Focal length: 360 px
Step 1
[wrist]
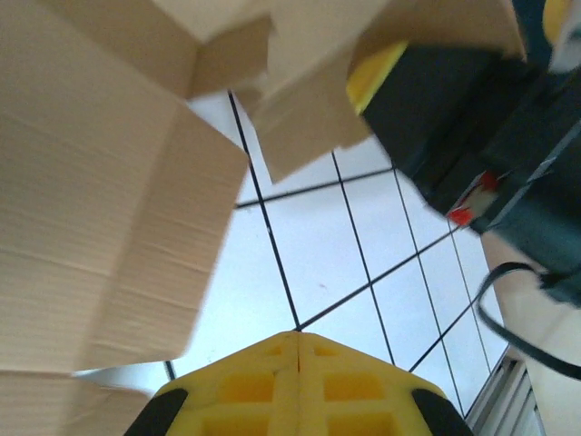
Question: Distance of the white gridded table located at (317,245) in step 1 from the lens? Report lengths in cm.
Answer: Approx. 30.2 cm.

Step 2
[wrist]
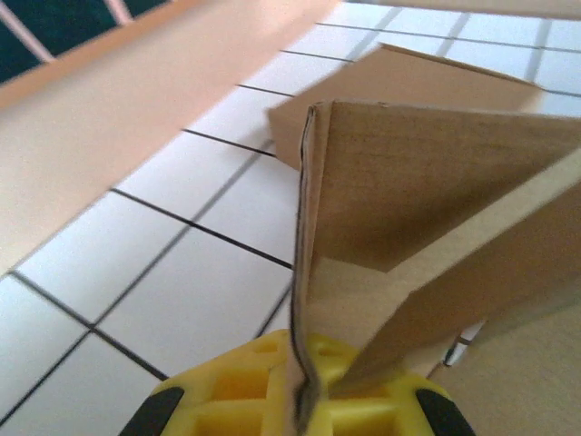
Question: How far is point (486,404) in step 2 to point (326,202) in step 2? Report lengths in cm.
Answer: Approx. 16.4 cm.

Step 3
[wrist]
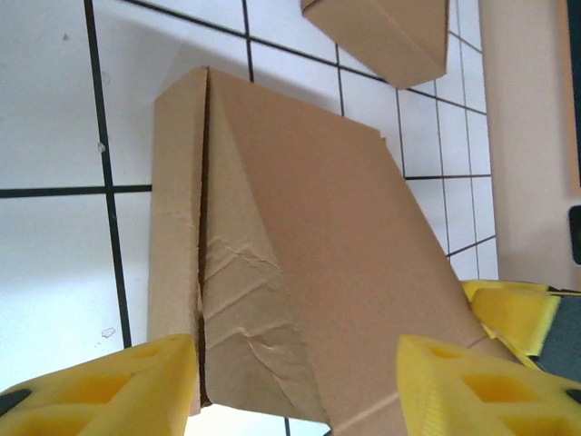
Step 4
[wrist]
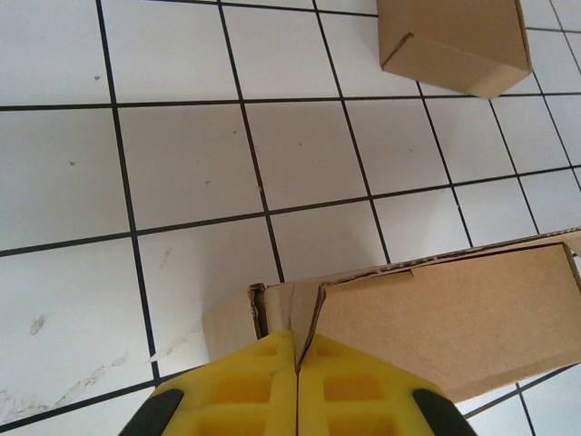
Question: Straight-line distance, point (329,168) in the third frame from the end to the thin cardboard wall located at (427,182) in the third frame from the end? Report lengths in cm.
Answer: Approx. 2.0 cm.

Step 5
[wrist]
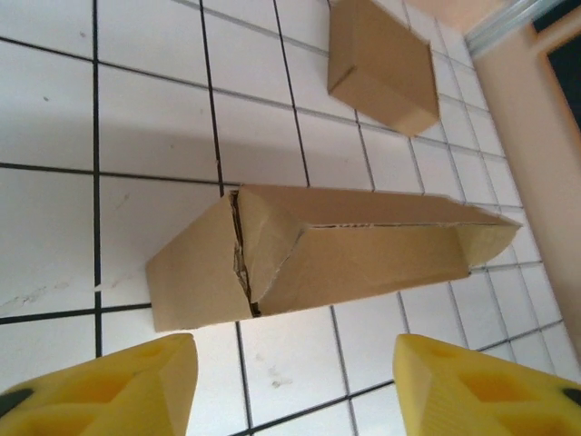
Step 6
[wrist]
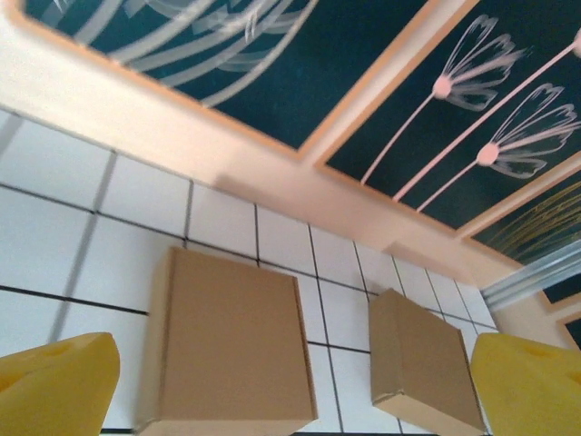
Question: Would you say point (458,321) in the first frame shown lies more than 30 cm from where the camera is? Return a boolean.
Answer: True

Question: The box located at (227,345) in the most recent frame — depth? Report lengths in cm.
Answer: Approx. 32.0 cm.

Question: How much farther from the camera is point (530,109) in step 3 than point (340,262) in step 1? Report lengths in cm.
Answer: 25.7 cm.

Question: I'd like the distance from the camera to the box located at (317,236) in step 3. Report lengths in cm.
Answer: Approx. 15.7 cm.

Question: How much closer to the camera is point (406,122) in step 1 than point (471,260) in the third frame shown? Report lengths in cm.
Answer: 36.3 cm.

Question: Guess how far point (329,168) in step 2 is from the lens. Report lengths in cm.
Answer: Approx. 7.4 cm.

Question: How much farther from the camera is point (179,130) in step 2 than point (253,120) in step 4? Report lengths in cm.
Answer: 6.7 cm.

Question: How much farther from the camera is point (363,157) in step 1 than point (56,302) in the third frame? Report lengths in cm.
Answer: 20.9 cm.

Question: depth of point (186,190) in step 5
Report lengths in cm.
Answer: Approx. 30.0 cm.

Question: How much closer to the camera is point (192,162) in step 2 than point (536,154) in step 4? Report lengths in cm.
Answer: 8.2 cm.

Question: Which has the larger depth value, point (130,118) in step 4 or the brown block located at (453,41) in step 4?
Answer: The brown block located at (453,41) in step 4.

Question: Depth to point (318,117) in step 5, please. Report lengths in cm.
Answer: Approx. 42.2 cm.

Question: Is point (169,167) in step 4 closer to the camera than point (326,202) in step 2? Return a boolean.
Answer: False

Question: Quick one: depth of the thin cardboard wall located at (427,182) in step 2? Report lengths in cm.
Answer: Approx. 7.3 cm.

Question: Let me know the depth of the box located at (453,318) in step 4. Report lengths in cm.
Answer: Approx. 13.5 cm.

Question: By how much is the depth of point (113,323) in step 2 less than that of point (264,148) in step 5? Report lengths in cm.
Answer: 12.9 cm.

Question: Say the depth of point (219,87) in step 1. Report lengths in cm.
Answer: Approx. 19.9 cm.

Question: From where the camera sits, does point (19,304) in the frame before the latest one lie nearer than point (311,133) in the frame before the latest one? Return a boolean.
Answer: True

